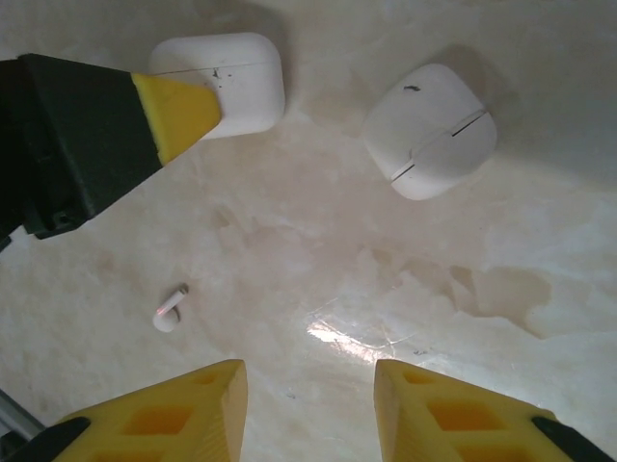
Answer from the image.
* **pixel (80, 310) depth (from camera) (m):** 0.298
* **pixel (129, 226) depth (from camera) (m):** 0.257
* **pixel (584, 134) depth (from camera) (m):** 0.140
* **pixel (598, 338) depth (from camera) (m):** 0.149
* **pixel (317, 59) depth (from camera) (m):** 0.179
